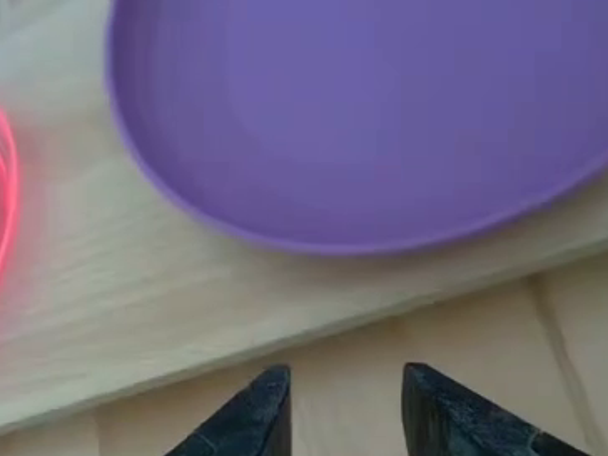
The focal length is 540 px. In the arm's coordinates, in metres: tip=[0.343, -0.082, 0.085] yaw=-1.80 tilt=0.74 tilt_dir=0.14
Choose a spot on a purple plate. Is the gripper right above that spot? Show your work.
Purple plate: at (351, 122)
Spot straight below the gripper: (391, 424)
Error right in the picture ≈ -0.007 m
Error up in the picture ≈ 0.101 m
Picture right, in the arm's axes = (cos(yaw), sin(yaw)) = (cos(-1.80), sin(-1.80)) = (-0.227, -0.974)
Picture up, in the arm's axes = (-sin(yaw), cos(yaw)) = (0.974, -0.227)
Move = error right × picture right + error up × picture up = -0.007 × (-0.227, -0.974) + 0.101 × (0.974, -0.227) = (0.100, -0.016) m
Target = tip + move = (0.343, -0.082) + (0.100, -0.016) = (0.443, -0.098) m
Length of the move = √(0.100² + (-0.016)²) = 0.101 m
Lined up (within 0.02 m)? 0.101 ≥ 0.02, so no
